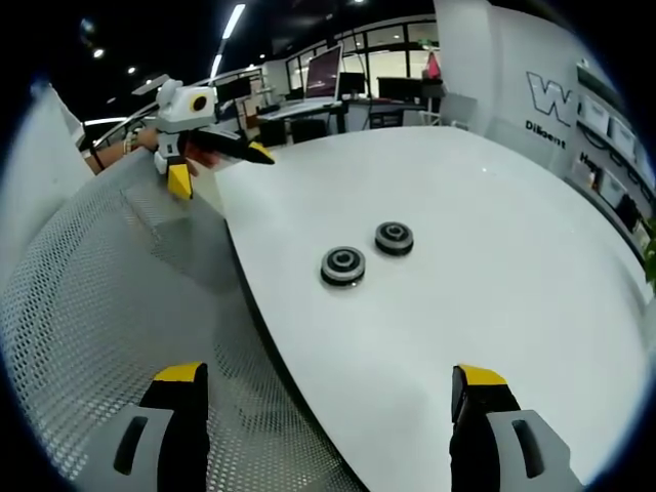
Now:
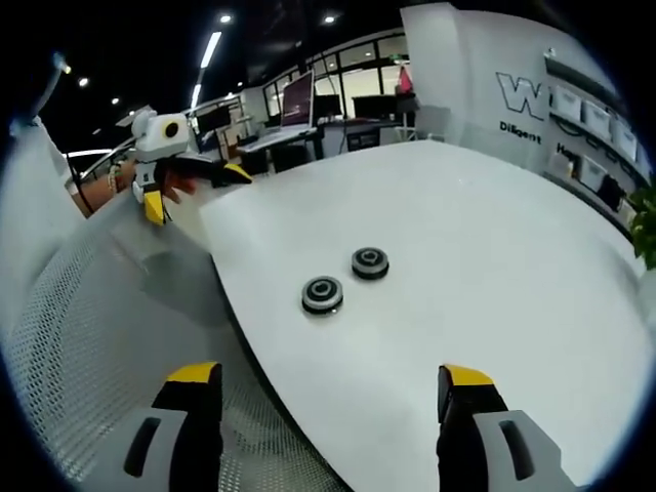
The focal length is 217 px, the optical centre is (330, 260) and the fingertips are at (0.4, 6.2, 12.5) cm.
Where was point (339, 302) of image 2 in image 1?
[360, 275]
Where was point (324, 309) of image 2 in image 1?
[344, 280]
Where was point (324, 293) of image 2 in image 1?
[345, 264]
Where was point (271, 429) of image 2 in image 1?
[275, 404]
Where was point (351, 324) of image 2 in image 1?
[370, 300]
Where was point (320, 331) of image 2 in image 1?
[337, 305]
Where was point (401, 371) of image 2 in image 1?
[417, 356]
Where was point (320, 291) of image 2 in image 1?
[341, 261]
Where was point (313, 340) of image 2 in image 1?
[329, 314]
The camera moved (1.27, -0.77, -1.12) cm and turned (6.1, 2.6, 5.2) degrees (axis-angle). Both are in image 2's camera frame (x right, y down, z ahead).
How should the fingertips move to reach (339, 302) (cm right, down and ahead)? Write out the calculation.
Same point in image 1: (360, 275)
Lens distortion: small
With the camera's turn undone = (360, 275) rotated by (-6.1, -2.6, -5.2) degrees = (353, 296)
Shift in x = 353 - 339 = 14 px
Pixels from centre = 353 - 330 = 23 px
Depth = (focal length * move right - pixels from centre * move ahead) / shift = (217 * 1.27 - 23 * (-1.12)) / 14 = (275.59 - (-25.76)) / 14 = 301.35 / 14 = 21.5 cm
Right of the camera = (x - centre x) * depth / focal length = (339 - 330) * 21.5 / 217 = 0.9 cm
Down from the camera = (y - centre y) * depth / focal length = (302 - 260) * 21.5 / 217 = 4.2 cm
From the fingertips = (right, down, depth) - fingertips = (0.9, 4.2, 21.5) - (0.4, 6.2, 12.5) = (0.5, -2.0, 9.0) cm
Between the fingers? no
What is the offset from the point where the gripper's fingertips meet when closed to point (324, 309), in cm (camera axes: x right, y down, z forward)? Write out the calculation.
Same point in image 1: (344, 280)
Lens distortion: small
With the camera's turn undone = (344, 280) rotated by (-6.1, -2.6, -5.2) degrees = (337, 303)
Shift in x = 337 - 324 = 13 px
Pixels from centre = 337 - 330 = 7 px
Depth = (focal length * move right - pixels from centre * move ahead) / shift = (217 * 1.27 - 7 * (-1.12)) / 13 = (275.59 - (-7.84)) / 13 = 283.43 / 13 = 21.8 cm
Right of the camera = (x - centre x) * depth / focal length = (324 - 330) * 21.8 / 217 = -0.6 cm
Down from the camera = (y - centre y) * depth / focal length = (309 - 260) * 21.8 / 217 = 4.9 cm
From the fingertips = (right, down, depth) - fingertips = (-0.6, 4.9, 21.8) - (0.4, 6.2, 12.5) = (-1.0, -1.3, 9.3) cm
Between the fingers? no
